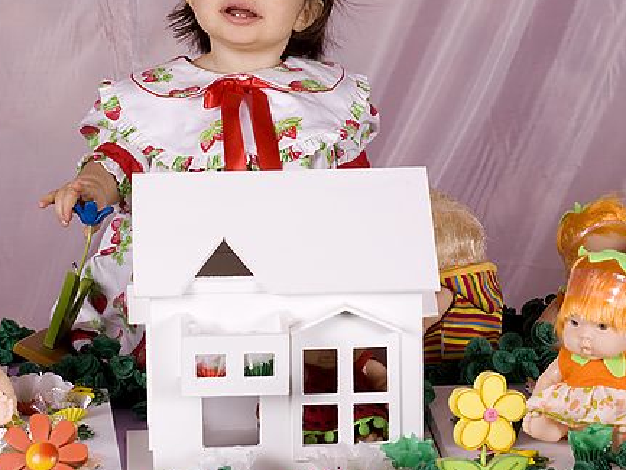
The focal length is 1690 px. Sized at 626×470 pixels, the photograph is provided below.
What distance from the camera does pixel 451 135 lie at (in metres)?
3.59

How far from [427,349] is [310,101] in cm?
43

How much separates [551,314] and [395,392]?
0.64 metres

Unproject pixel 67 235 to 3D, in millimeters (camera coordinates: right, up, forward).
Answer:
(-532, 0, 3646)

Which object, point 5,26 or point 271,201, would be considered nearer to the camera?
point 271,201

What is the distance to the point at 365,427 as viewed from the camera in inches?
85.5

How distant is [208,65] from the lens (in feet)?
9.04

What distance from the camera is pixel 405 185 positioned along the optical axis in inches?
84.8

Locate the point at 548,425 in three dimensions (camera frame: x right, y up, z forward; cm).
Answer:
(31, -25, 227)

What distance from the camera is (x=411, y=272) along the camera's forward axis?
2.08 m

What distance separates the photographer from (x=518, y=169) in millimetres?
3632

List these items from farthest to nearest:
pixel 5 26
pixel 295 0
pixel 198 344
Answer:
1. pixel 5 26
2. pixel 295 0
3. pixel 198 344

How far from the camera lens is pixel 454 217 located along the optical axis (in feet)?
9.01

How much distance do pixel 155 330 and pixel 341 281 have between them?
0.78 feet

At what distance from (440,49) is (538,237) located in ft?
1.51

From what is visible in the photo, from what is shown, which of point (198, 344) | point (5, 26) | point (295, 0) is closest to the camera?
point (198, 344)

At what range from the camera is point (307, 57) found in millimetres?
2877

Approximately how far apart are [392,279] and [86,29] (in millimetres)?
1622

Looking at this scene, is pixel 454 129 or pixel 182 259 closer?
pixel 182 259

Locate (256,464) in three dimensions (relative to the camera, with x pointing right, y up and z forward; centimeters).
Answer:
(-7, -29, 211)

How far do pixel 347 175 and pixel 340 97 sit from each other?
592mm

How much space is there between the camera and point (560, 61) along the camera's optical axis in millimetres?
3566
